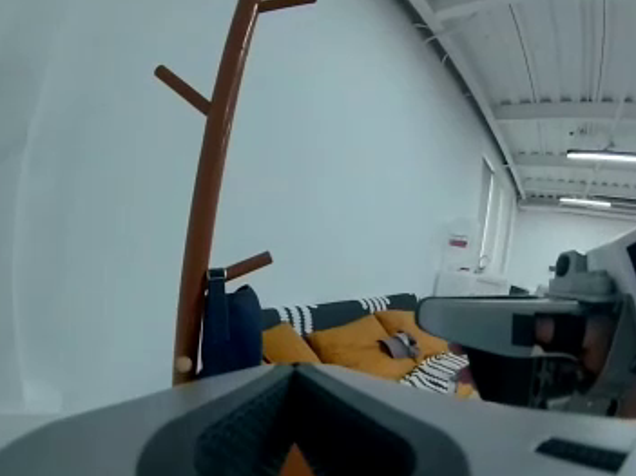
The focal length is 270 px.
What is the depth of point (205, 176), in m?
0.307
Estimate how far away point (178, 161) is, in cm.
75.4
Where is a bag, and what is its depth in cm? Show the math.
Location: (229, 346)
Endpoints: (204, 322), (260, 325)
Span in the image = sqrt((260 - 204)**2 + (325 - 322)**2) = 56 px
Actual span ~ 6.4 cm
Distance = focal length * actual span / span in the image = 270 * 6.4 / 56 = 30.9 cm
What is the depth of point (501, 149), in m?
3.196
